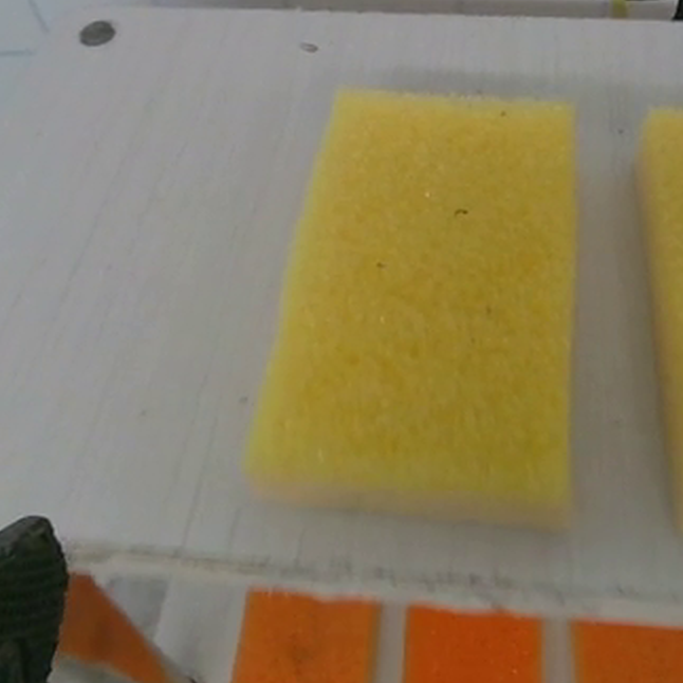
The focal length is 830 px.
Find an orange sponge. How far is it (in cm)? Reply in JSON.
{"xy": [305, 650], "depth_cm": 40.9}
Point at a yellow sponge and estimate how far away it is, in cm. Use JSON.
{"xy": [419, 375], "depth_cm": 17.5}
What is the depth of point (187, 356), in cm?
20.4
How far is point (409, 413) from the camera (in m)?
0.170
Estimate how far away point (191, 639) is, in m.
0.429
